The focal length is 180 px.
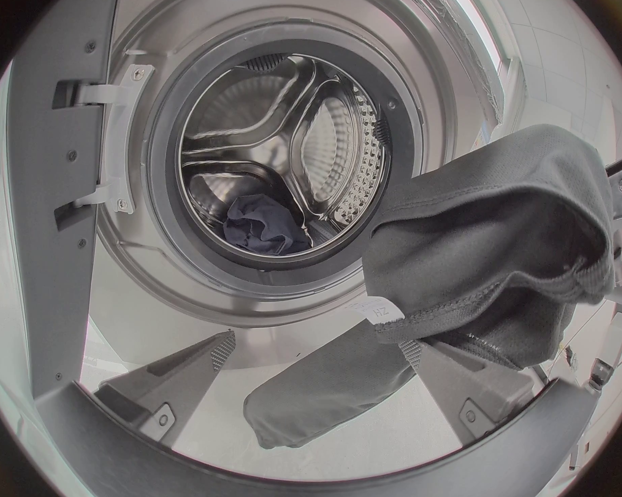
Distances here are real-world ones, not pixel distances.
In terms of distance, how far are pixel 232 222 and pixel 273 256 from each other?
0.398 ft

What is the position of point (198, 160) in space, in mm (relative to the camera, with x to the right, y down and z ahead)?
(-261, -204, 338)

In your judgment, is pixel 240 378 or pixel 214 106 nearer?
pixel 214 106

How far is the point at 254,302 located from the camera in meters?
0.249

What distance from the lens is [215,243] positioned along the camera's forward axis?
23.2cm

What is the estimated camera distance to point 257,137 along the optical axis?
0.342m

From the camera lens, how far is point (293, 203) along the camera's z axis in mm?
486

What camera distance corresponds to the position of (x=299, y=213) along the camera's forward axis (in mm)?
511

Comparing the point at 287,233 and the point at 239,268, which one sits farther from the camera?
the point at 287,233

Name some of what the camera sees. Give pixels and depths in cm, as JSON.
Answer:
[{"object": "drum", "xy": [326, 140], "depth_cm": 42.2}]

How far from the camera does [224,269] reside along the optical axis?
21.0cm

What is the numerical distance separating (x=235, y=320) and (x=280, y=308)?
0.245ft

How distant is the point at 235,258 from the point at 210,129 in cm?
30.3

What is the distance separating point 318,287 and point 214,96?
0.442 meters

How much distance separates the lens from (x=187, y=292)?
0.647 feet

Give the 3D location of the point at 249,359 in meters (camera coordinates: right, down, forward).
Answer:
(-0.146, 0.264, 0.362)

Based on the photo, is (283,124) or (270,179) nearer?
(283,124)

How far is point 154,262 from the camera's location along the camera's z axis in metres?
0.158
